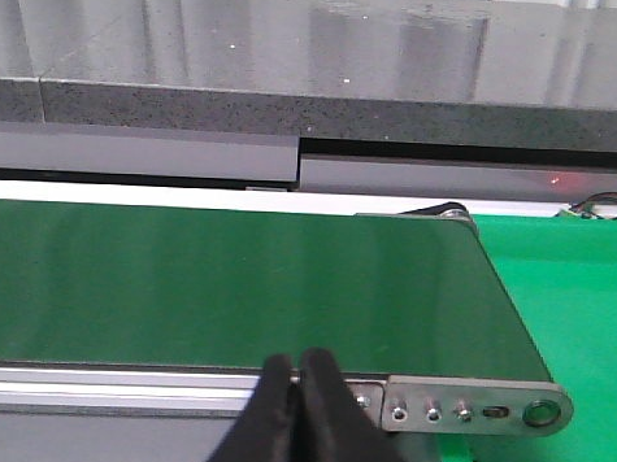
Input: How far is the surface at (x=246, y=195) from me, looking through this camera, in centimetres? No need to be exact. Number only.
Output: 58
Input: Estimate how far from the lens the surface at (x=248, y=164) is. Use centimetres. No need to be exact. Number only.
Output: 59
Input: Give the depth of the surface at (x=177, y=135) relative to the camera. Use centimetres. No need to be exact. Number only.
Output: 57
Input: Estimate depth: the surface at (x=320, y=174). Use centimetres. No need to be exact. Number only.
Output: 60
Input: Work out how far the surface at (x=177, y=135) is from the surface at (x=320, y=174). Use centimetres. No need to be exact. Number only.
Output: 14
Input: When you look at this picture and think about how far things are from the camera, which would you say is nearer, the surface at (x=518, y=374) or the surface at (x=252, y=94)?
Output: surface at (x=518, y=374)
Input: How far off is the surface at (x=260, y=432) from whoever took this picture, in centimetres? No need to be exact. Number only.
Output: 8
